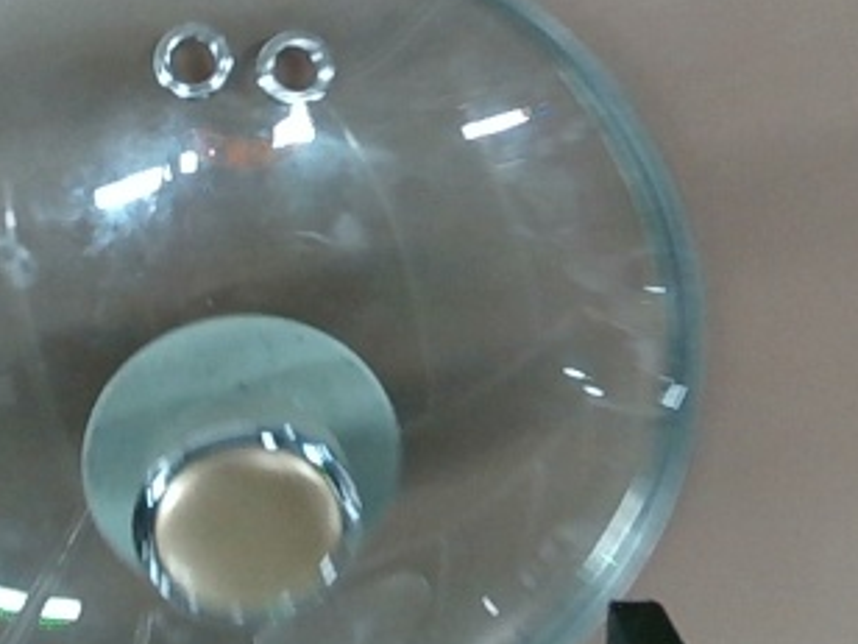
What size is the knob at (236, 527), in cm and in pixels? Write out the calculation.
Physical size ~ 4.5 cm
Endpoints: (137, 549), (355, 503)
Size in pixels = sqrt((355 - 137)**2 + (549 - 503)**2) = 223 px
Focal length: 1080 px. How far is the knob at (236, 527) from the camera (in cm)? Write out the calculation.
Depth = focal length * physical size / size in pixels = 1080 * 4.5 / 223 = 21.8 cm
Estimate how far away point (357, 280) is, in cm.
26.0
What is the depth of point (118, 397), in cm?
22.6
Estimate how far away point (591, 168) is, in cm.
26.1
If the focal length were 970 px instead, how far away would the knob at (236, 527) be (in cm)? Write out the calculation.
Depth = focal length * physical size / size in pixels = 970 * 4.5 / 223 = 19.6 cm
